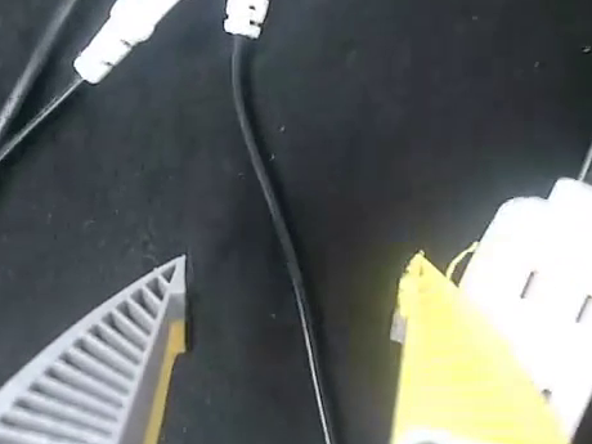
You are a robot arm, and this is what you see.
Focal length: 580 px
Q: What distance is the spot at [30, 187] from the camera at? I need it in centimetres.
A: Relative to the camera, the spot at [30, 187] sits at a depth of 14.9 centimetres.
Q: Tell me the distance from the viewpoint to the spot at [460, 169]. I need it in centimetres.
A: The depth of the spot at [460, 169] is 14.2 centimetres.
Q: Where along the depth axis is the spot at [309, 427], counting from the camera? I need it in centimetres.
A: The spot at [309, 427] sits 14.6 centimetres from the camera.
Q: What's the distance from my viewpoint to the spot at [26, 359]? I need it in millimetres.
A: The distance between the lens and the spot at [26, 359] is 150 millimetres.
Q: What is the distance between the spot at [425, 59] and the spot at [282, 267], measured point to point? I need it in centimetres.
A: The estimated distance from the spot at [282, 267] to the spot at [425, 59] is 6.1 centimetres.
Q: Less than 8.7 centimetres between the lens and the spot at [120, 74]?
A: no
